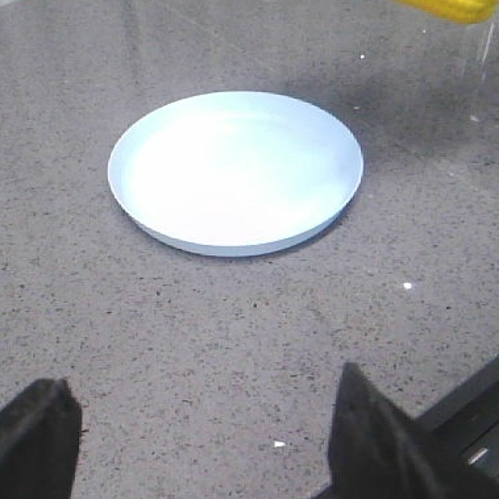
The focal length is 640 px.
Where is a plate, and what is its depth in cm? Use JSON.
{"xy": [232, 173], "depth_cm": 48.4}
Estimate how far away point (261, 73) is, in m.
0.590
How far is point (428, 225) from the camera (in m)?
0.437
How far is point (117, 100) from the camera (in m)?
0.571
